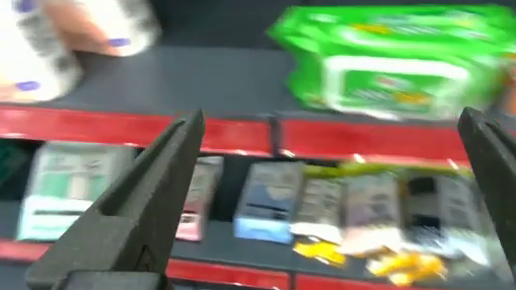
The object referred to as the green pack at pixel 398,63 is roughly 0.178 m long.
The green pack at pixel 398,63 is roughly 0.105 m across.
The camera is separated from the green pack at pixel 398,63 by 0.282 m.
